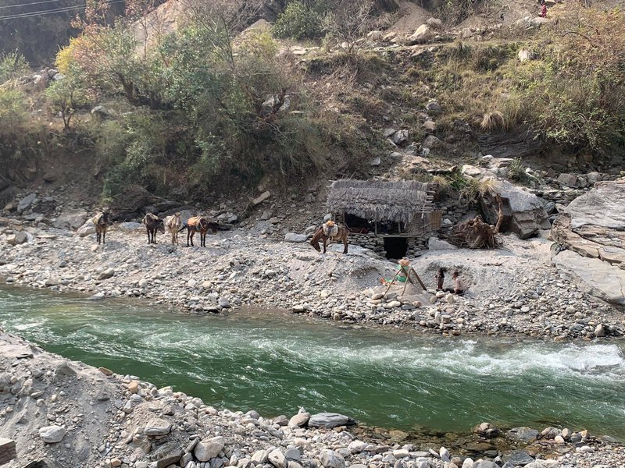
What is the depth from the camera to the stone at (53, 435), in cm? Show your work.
Edge pixels: (38, 436), (65, 430)
Physical span parallel to the image plane ≈ 30.1 cm
Span in the image = sqrt((65 - 38)^2 + (436 - 430)^2) = 28 px
Focal length ≈ 500 px
Distance from the camera = focal length * physical span / span in the image = 500 * 30.1 / 28 = 537.5 cm
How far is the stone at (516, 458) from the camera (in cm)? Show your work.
Edge pixels: (502, 459), (533, 458)
Physical span parallel to the image plane ≈ 39.9 cm
Span in the image = sqrt((533 - 502)^2 + (459 - 458)^2) = 31 px
Distance from the camera = focal length * physical span / span in the image = 500 * 39.9 / 31 = 643.5 cm
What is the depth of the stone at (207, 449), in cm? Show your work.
Edge pixels: (194, 456), (224, 440)
Physical span parallel to the image plane ≈ 37.5 cm
Span in the image = sqrt((224 - 194)^2 + (456 - 440)^2) = 34 px
Distance from the camera = focal length * physical span / span in the image = 500 * 37.5 / 34 = 551.5 cm
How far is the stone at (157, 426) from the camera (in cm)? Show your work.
Edge pixels: (144, 427), (171, 426)
Physical span parallel to the image plane ≈ 30.2 cm
Span in the image = sqrt((171 - 144)^2 + (427 - 426)^2) = 27 px
Distance from the camera = focal length * physical span / span in the image = 500 * 30.2 / 27 = 559.3 cm
